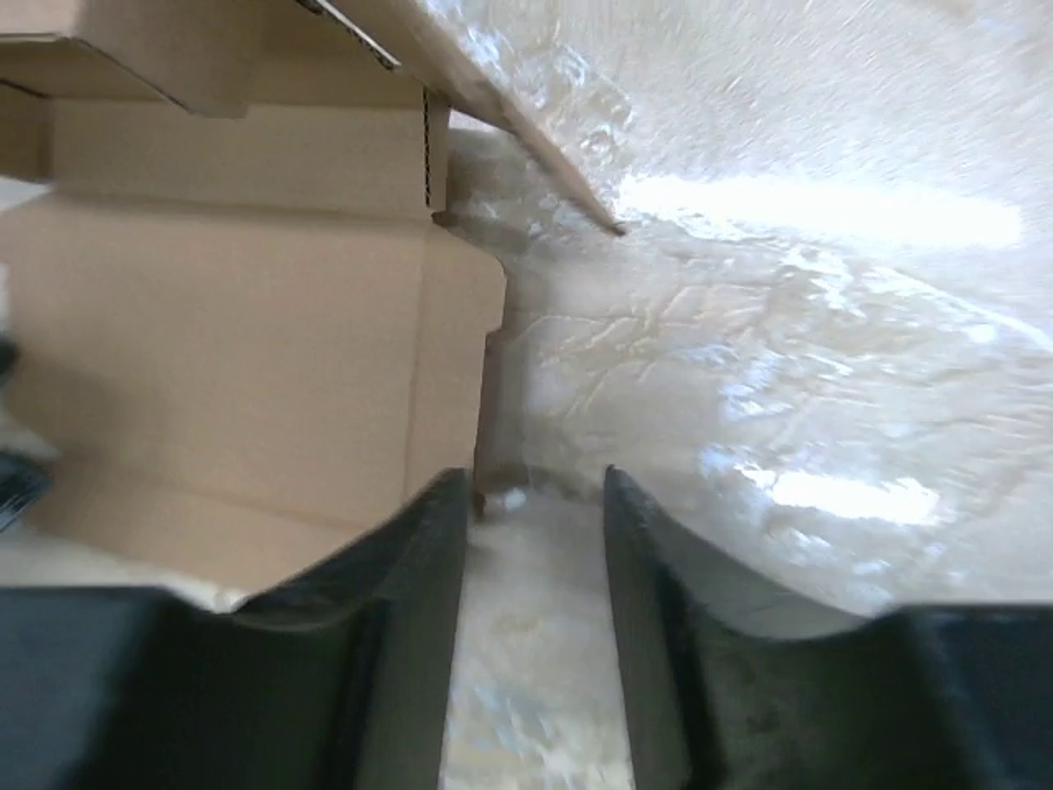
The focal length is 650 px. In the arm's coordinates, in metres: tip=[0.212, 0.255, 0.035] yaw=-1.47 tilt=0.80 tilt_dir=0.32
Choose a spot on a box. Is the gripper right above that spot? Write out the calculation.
Box: at (250, 321)
Spot straight below the gripper: (553, 464)
Gap right in the image ≈ -0.085 m
Gap up in the image ≈ 0.037 m
Image right, in the arm's axes = (cos(yaw), sin(yaw)) = (cos(-1.47), sin(-1.47)) = (0.101, -0.995)
Image up, in the arm's axes = (-sin(yaw), cos(yaw)) = (0.995, 0.101)
Move = gap right * image right + gap up * image up = -0.085 * (0.101, -0.995) + 0.037 * (0.995, 0.101) = (0.028, 0.088) m
New position = tip + move = (0.212, 0.255) + (0.028, 0.088) = (0.240, 0.343) m
Length of the move = sqrt(0.028^2 + 0.088^2) = 0.092 m
Lined up (within 0.02 m)? 0.092 >= 0.02, so no
